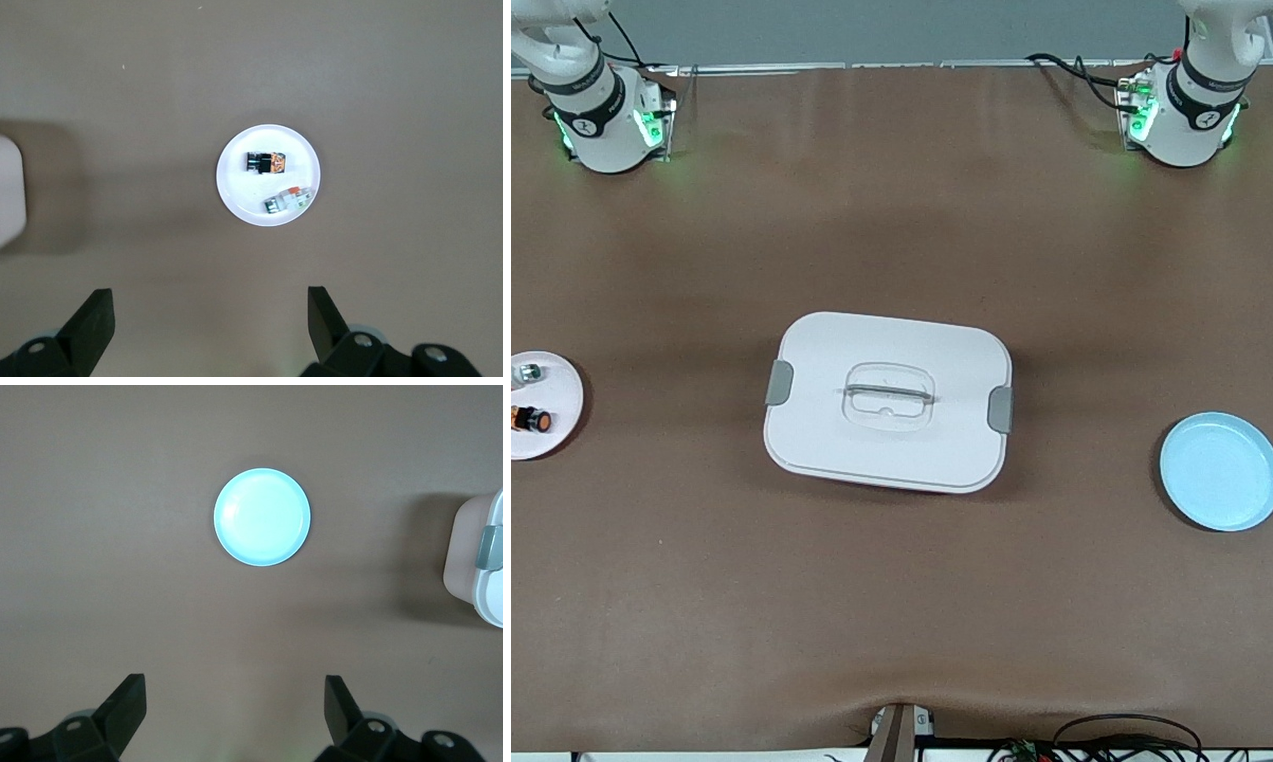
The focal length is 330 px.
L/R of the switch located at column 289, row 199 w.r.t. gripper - right
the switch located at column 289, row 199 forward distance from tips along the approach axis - 41.7 cm
